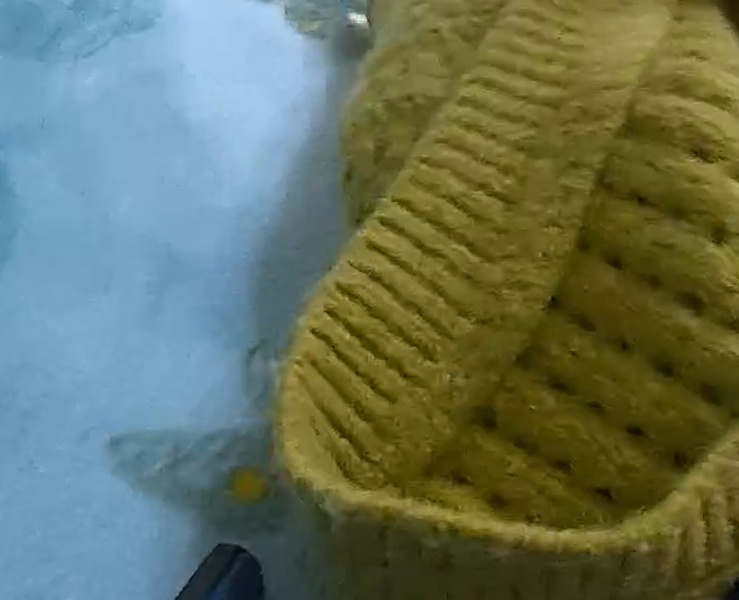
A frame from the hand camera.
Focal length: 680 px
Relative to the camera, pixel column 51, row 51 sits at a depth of 0.172 m.
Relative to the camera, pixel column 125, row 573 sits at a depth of 0.109 m.
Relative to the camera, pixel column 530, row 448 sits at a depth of 0.103 m.
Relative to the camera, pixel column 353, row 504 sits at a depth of 0.090 m.
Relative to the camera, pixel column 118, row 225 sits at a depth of 0.154 m.
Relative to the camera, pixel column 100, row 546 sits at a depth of 0.109 m.
